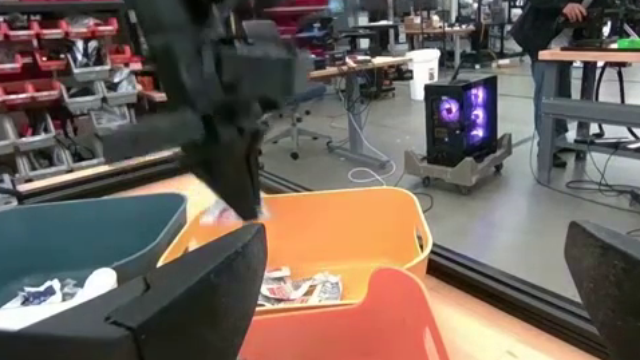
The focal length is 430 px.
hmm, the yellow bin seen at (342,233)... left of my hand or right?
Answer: left
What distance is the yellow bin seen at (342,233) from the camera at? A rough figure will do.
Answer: 44 cm
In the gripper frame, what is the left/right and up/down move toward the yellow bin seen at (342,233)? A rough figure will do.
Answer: left 4 cm, then down 17 cm
